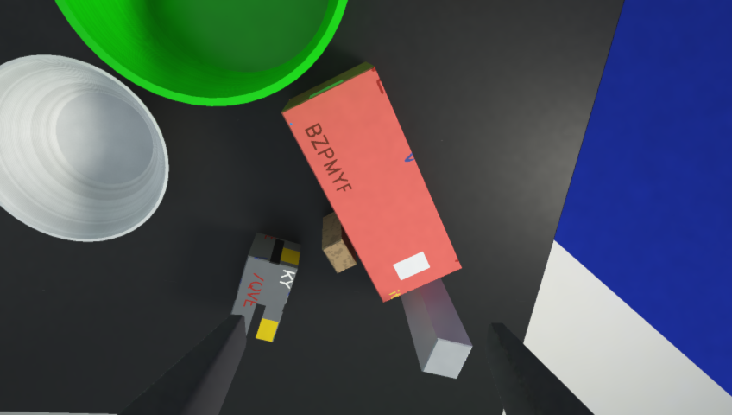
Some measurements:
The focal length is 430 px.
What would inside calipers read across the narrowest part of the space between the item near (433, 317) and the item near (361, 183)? 0.017 m
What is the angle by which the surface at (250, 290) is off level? 0 degrees
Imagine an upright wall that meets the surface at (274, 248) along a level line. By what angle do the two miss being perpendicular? 90 degrees
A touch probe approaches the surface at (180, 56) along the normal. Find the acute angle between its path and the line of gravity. 85 degrees
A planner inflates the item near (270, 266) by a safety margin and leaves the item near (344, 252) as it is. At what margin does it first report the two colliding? 0.028 m
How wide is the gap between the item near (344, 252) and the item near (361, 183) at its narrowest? 0.005 m
